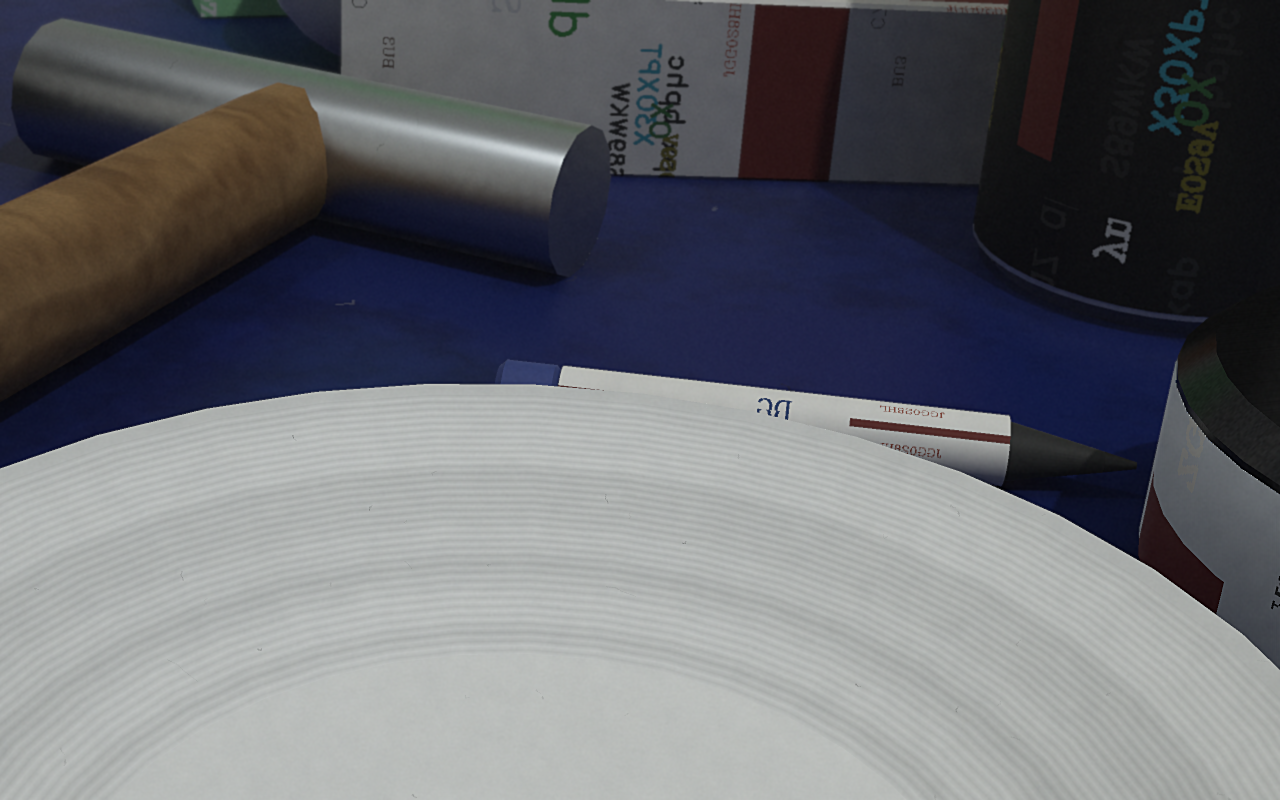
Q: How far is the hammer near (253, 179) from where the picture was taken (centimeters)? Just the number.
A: 31.5
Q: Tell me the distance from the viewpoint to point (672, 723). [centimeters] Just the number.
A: 21.4
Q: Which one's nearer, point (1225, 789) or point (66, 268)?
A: point (1225, 789)
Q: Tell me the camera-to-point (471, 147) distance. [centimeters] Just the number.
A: 32.6
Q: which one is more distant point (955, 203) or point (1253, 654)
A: point (955, 203)
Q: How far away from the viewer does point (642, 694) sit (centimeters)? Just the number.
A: 21.8
